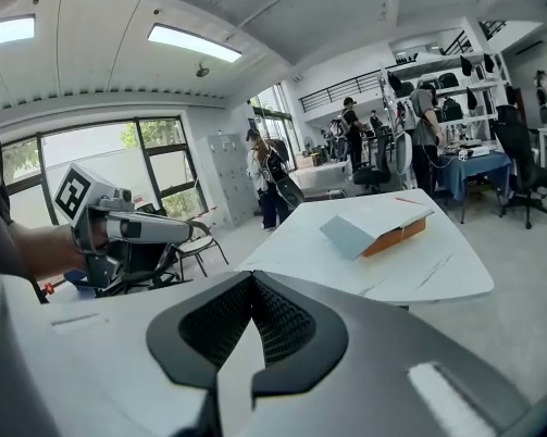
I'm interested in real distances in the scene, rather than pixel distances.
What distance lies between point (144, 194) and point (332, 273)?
2547 millimetres

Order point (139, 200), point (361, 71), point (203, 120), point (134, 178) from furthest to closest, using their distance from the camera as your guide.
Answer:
1. point (361, 71)
2. point (203, 120)
3. point (134, 178)
4. point (139, 200)

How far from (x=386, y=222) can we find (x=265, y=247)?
43.7 centimetres

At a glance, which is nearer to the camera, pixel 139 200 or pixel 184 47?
pixel 184 47

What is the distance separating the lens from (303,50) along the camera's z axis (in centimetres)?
204.5

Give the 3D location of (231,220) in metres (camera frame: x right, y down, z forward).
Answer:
(-0.820, 0.042, 3.134)

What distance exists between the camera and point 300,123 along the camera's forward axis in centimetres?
590.6

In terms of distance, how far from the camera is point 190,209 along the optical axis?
10.406 feet

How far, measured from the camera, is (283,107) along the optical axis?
5.486 metres

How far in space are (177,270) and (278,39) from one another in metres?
3.750

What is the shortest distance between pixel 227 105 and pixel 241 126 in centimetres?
67.9

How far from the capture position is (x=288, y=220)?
88.5cm

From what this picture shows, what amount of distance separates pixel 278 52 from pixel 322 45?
0.847m

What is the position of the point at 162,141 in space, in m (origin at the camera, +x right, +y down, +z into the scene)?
(-2.160, -1.452, 2.547)

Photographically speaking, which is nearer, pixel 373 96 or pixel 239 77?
pixel 239 77

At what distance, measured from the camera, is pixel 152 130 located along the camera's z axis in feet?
7.707

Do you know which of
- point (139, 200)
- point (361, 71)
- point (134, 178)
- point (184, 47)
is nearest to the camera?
point (184, 47)

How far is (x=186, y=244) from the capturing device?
184.2cm

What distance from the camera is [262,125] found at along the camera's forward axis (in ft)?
16.014

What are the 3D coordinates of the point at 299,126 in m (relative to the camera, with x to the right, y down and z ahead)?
(1.106, -3.597, 5.877)

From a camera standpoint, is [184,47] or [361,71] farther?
[361,71]

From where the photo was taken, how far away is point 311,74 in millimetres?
5773

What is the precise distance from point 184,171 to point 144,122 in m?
1.272
